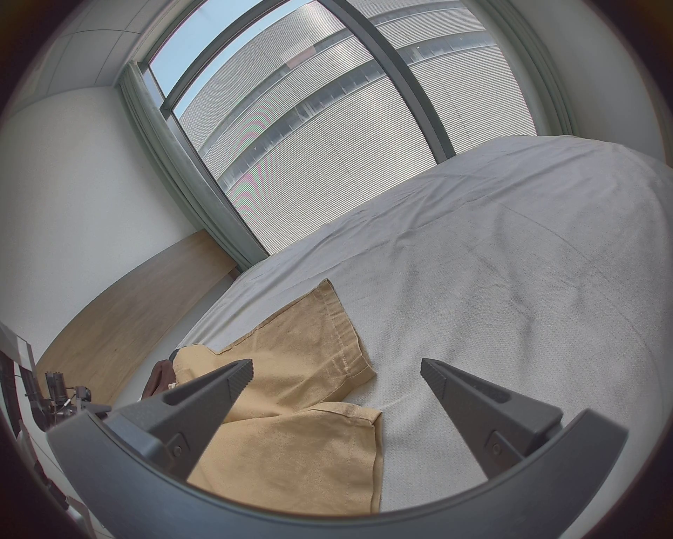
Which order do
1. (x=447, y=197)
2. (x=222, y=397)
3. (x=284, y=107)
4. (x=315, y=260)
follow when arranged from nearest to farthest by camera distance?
1. (x=222, y=397)
2. (x=447, y=197)
3. (x=315, y=260)
4. (x=284, y=107)

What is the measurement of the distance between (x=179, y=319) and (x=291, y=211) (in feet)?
3.173

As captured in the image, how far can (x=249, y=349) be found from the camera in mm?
324

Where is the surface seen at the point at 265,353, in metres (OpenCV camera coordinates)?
(-0.121, 0.143, 0.282)

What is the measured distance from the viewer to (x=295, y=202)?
115.8 cm

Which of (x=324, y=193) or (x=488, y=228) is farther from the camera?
(x=324, y=193)

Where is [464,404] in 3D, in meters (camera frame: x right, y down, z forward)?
(0.048, 0.051, 0.049)

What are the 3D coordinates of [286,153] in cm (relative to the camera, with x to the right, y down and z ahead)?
(-31.2, -73.6, 100.9)

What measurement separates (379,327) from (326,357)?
0.068 m

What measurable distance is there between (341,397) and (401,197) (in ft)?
2.109

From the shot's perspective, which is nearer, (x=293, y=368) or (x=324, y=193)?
(x=293, y=368)

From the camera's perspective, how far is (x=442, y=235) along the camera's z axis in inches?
10.72

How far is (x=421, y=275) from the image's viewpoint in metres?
0.227

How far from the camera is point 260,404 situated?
0.568 feet

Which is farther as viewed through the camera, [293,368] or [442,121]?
[442,121]

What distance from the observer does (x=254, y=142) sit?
0.993 meters

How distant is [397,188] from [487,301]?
788 mm

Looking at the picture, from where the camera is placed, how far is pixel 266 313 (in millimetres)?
423

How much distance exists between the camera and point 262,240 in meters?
1.315

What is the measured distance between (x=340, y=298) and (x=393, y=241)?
162mm

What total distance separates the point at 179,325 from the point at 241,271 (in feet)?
2.051

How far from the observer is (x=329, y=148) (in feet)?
3.204

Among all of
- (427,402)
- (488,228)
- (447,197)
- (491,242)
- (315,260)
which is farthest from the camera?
(315,260)
